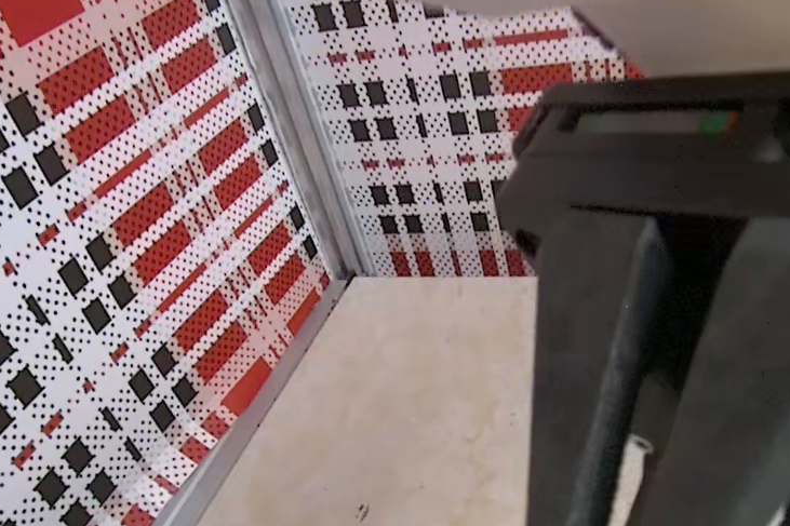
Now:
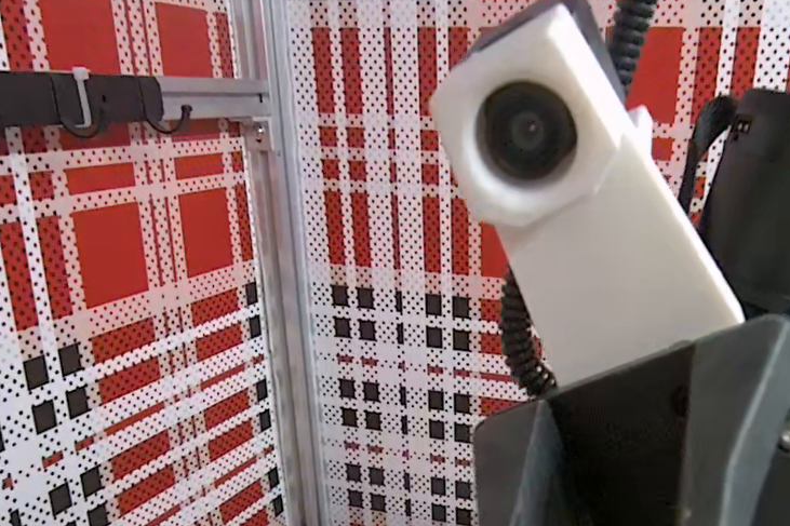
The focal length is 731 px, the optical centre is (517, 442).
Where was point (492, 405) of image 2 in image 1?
[516, 79]
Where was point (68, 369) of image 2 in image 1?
[26, 127]
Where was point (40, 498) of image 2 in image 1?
[51, 279]
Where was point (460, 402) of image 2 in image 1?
[479, 82]
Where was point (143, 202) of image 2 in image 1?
out of view
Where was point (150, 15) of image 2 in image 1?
out of view
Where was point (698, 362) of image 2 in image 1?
moved
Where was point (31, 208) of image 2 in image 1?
out of view
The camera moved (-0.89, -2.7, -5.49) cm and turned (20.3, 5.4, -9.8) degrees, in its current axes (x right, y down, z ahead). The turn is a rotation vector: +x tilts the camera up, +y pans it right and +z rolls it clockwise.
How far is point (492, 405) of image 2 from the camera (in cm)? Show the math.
In image 1: (516, 79)
Lens distortion: small, but non-square pixels can throw off triangulation
Depth by eye ≈ 80.2 cm
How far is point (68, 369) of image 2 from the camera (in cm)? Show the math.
In image 1: (26, 127)
Lens distortion: small, but non-square pixels can throw off triangulation
Depth by eye ≈ 57.5 cm
